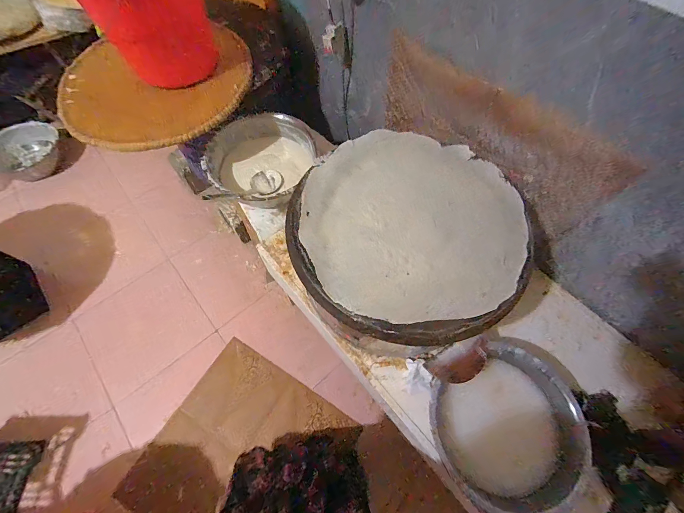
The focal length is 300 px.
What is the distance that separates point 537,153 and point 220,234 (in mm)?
1487

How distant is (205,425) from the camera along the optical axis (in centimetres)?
126.0

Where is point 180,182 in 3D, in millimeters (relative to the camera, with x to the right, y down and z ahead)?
(-911, -414, 1662)

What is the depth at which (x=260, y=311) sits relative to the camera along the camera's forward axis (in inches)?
59.92

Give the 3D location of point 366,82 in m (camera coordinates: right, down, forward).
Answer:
(0.085, -0.616, 1.050)

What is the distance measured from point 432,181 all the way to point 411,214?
0.379 ft

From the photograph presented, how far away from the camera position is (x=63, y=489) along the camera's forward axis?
1125mm

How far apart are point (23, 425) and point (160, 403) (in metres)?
0.510

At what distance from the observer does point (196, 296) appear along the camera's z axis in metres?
1.547

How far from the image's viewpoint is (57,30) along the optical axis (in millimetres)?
1664

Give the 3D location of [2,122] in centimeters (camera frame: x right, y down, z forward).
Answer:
(-201.3, -79.6, 175.1)

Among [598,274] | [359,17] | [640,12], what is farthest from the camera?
[359,17]

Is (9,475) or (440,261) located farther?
(9,475)

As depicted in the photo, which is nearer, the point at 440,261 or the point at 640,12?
the point at 640,12

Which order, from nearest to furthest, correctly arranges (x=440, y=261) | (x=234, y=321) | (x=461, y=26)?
1. (x=440, y=261)
2. (x=461, y=26)
3. (x=234, y=321)

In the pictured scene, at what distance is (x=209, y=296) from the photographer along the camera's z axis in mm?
1548

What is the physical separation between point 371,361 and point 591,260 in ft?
2.064

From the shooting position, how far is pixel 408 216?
0.667 metres

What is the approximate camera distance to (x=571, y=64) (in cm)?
53.9

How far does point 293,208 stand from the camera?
0.691m

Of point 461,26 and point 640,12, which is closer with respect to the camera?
point 640,12

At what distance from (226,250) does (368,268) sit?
4.018 feet

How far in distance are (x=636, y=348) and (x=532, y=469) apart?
43.7 cm
